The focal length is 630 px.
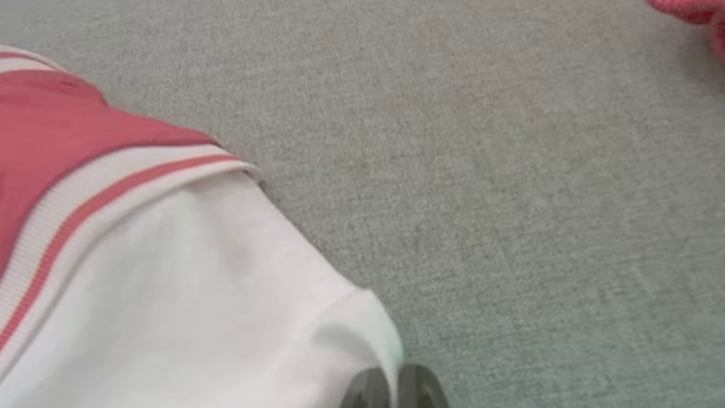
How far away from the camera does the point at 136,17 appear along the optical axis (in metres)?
0.266

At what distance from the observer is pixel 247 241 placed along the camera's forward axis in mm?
141

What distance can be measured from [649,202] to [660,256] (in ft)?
0.055

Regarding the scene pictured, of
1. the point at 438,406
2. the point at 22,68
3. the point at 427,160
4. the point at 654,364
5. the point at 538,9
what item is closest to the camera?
the point at 438,406

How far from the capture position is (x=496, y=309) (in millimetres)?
126

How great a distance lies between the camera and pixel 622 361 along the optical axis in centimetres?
11.3

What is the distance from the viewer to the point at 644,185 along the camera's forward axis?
14.6cm

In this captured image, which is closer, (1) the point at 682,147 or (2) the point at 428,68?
(1) the point at 682,147

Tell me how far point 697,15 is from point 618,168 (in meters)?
0.052

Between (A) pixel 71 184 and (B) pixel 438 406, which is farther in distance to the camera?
(A) pixel 71 184

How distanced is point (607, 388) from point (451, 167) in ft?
0.229

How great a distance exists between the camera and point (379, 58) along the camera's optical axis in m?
0.208

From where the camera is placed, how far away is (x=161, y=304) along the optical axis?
0.420 ft

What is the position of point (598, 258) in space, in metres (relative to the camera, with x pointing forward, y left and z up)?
(0.132, -0.050, -0.011)

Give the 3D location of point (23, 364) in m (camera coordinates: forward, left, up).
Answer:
(0.120, 0.066, -0.031)

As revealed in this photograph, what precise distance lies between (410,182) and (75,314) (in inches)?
3.19

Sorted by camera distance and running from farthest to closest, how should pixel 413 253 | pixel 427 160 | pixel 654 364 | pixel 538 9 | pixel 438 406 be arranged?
pixel 538 9 → pixel 427 160 → pixel 413 253 → pixel 654 364 → pixel 438 406

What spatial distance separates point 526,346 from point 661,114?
0.268ft

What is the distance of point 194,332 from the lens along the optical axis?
12.4 cm

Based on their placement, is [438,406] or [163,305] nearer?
[438,406]

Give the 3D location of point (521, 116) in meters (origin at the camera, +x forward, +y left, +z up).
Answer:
(0.173, -0.042, 0.022)

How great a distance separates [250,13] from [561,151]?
0.455 feet

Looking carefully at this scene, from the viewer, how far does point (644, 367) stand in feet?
0.366
